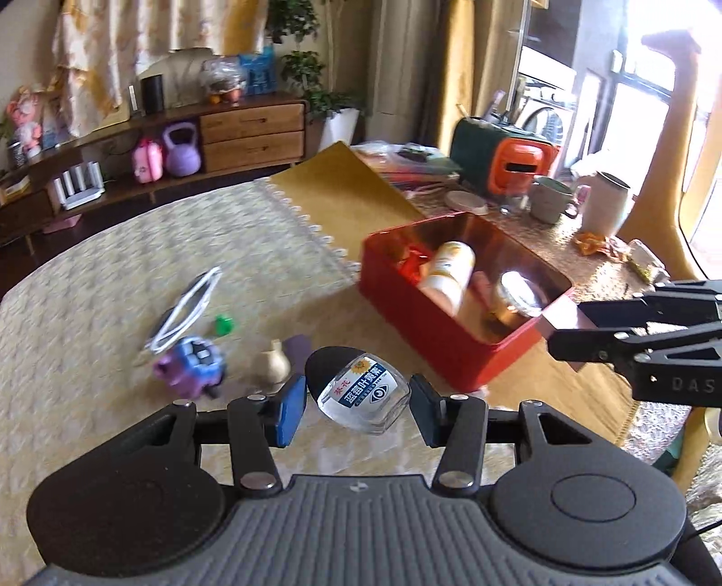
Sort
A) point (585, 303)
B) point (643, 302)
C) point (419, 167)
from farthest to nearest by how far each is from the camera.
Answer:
point (419, 167) > point (585, 303) > point (643, 302)

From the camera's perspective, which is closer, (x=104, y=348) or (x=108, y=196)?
(x=104, y=348)

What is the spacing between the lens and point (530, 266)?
14.93 inches

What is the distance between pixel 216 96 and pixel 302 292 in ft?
5.03

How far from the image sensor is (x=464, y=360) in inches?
10.75

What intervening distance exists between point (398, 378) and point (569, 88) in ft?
8.27

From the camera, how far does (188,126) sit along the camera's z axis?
1.30 m

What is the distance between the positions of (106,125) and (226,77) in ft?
2.25

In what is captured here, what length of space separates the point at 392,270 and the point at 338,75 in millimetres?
1719

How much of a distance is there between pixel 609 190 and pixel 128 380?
0.80 metres

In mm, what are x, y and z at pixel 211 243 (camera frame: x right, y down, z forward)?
(-205, -80, 439)

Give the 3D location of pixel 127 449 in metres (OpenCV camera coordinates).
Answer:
(-0.056, 0.036, 0.062)

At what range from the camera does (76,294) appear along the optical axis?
343 mm

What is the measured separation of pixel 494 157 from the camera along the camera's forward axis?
547 millimetres

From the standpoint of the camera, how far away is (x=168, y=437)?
7.8 centimetres

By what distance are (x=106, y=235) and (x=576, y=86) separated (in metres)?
2.71

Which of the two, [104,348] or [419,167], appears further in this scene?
[419,167]

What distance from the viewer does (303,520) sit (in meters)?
0.05

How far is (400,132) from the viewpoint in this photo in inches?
66.20

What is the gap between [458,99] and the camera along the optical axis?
1.43 m

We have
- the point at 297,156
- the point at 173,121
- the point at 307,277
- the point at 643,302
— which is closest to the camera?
the point at 643,302

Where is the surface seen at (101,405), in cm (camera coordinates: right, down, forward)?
(-24.3, 9.9, 24.1)

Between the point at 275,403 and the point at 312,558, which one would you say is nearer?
the point at 312,558
